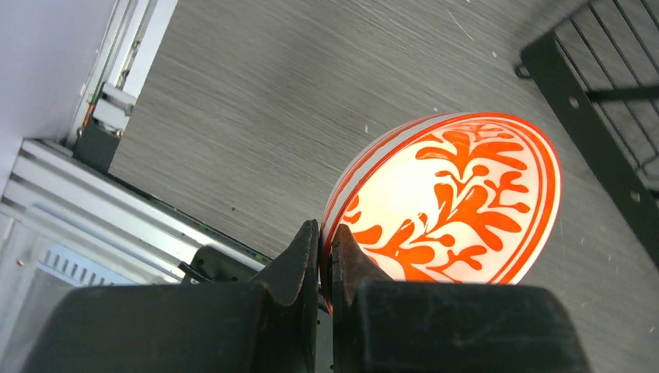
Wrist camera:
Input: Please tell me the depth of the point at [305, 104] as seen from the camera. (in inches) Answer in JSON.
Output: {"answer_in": 13.1}
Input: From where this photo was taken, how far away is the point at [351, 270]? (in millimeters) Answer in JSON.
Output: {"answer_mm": 87}
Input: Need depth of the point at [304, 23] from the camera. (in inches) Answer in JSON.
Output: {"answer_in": 12.6}
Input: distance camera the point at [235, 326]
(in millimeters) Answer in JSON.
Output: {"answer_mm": 31}
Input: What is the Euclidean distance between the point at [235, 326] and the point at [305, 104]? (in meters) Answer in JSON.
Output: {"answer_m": 0.317}
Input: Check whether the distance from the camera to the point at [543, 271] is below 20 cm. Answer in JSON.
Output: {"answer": false}
